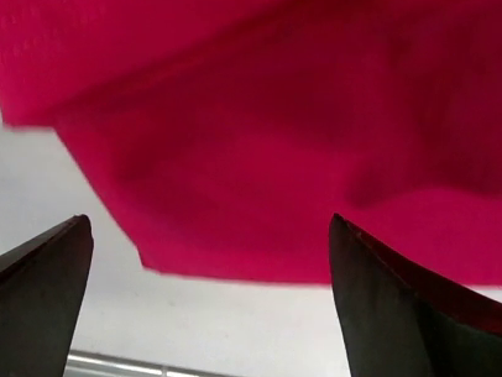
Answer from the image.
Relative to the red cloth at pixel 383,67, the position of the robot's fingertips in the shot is lower.
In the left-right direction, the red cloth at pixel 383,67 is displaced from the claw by 49 mm to the right.
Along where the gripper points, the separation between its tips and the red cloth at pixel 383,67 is 26 mm.
